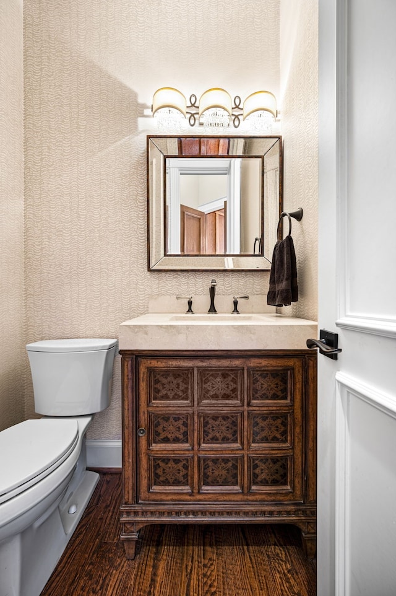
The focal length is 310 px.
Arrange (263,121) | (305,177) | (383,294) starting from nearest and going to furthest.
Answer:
1. (383,294)
2. (305,177)
3. (263,121)

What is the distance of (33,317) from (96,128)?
1.16 meters

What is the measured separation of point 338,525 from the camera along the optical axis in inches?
28.9

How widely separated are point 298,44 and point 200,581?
230 cm

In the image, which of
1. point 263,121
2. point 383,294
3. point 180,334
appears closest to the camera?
point 383,294

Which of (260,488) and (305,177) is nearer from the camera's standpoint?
(260,488)

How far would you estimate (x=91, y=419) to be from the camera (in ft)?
5.17

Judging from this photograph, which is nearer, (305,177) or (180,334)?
(180,334)

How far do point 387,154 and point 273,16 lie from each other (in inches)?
72.6

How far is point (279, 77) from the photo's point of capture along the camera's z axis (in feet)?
5.96

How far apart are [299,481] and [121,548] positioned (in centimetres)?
75

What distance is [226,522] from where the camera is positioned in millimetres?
1167

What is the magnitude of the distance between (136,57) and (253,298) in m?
1.55

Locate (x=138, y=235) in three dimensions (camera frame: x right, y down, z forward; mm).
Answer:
(-346, -368, 1827)

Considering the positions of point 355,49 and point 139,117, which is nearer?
point 355,49

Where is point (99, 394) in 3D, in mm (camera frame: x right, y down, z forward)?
(-497, 484, 1571)

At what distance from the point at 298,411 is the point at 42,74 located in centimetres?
223

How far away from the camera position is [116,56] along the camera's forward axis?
180 centimetres

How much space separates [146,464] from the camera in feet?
3.86

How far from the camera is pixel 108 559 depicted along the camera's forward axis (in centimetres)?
118

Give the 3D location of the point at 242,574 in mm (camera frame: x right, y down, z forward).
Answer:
(160, 983, 1113)

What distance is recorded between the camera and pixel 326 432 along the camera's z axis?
2.70ft

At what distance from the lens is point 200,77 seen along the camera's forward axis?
1.82m
